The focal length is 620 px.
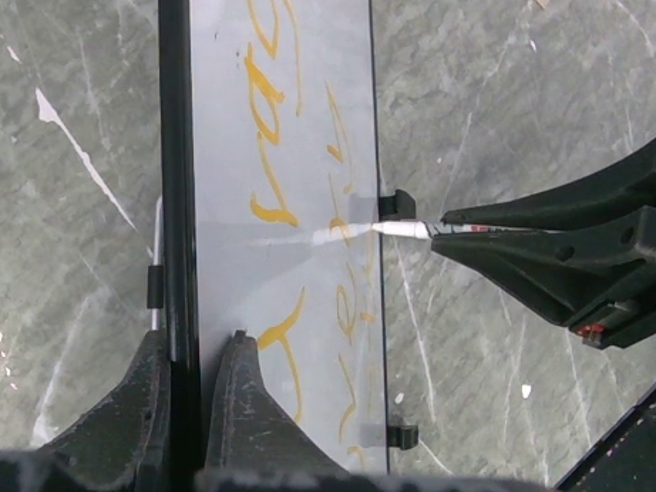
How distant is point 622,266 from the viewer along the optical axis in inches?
10.96

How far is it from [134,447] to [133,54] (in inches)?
13.60

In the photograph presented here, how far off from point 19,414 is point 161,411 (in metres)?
0.289

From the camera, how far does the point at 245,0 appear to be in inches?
6.65

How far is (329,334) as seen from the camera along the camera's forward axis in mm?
242

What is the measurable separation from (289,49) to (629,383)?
0.434 metres

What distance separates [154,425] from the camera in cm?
8.5

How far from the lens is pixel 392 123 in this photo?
1.477 ft

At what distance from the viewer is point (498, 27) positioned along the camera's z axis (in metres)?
0.498

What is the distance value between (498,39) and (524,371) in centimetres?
25.1

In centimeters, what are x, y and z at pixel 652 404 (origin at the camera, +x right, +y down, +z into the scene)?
(25.6, 12.8, 52.7)

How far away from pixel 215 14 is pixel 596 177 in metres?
0.218

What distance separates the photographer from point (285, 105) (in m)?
0.200

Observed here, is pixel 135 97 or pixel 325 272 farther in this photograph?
pixel 135 97

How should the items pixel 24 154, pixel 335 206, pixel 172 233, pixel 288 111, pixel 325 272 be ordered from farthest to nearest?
pixel 24 154 > pixel 335 206 > pixel 325 272 > pixel 288 111 > pixel 172 233

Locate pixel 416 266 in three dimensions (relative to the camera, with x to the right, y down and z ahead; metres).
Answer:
(0.060, 0.015, 0.447)

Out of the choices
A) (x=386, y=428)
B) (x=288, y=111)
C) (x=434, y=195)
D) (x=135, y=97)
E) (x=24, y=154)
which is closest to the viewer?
(x=288, y=111)

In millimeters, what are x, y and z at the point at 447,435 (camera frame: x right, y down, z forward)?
(83, 135, 445)

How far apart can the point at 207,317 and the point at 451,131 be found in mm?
376

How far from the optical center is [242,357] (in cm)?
11.9

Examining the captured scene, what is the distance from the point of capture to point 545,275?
32.3 cm

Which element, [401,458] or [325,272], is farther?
[401,458]

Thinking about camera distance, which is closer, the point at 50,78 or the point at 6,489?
the point at 6,489
